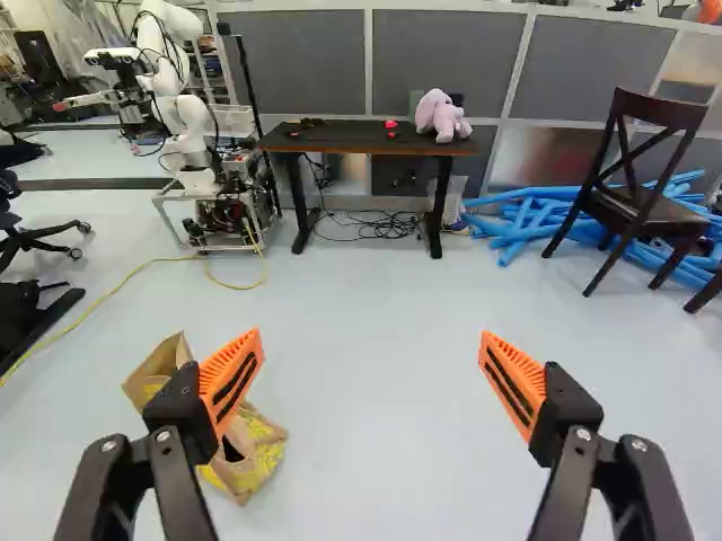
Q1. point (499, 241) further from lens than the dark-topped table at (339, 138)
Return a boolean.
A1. True

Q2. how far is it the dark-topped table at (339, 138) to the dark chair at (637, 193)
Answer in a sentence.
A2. The distance separating the dark-topped table at (339, 138) and the dark chair at (637, 193) is roughly 1.4 m.

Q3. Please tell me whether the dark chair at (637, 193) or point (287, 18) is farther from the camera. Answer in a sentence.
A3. Looking at the dark chair at (637, 193) and point (287, 18), the one further back is point (287, 18).

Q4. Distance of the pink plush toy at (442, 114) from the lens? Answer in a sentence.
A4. Along the camera's viewing axis, the pink plush toy at (442, 114) is 1.3 m out.

